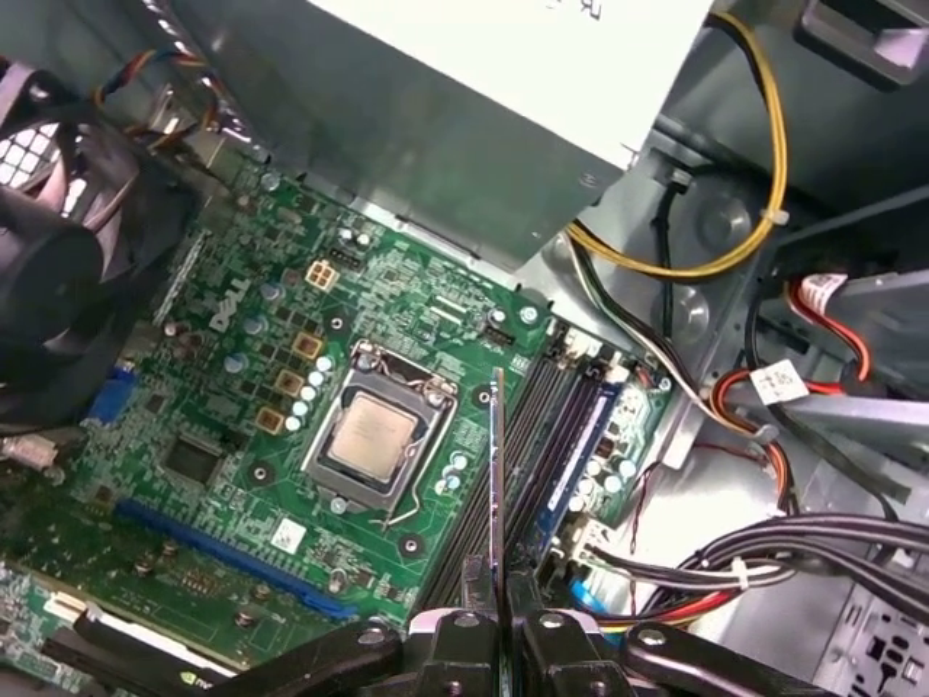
Should someone behind the camera, looking the same way, grab the black fan with their left or right hand to avoid reaching across their body?

left

To narrow the gap between the processor socket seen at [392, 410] and the black fan by nudging only the black fan, which side of the black fan do you touch, right or left, in the camera's view?

left

If the gripper always grabs whichever remaining object is closest to the camera, would it grab the processor socket later than the black fan?

yes

Would a camera move just long enough to touch the black fan be too short to touch the processor socket?

yes

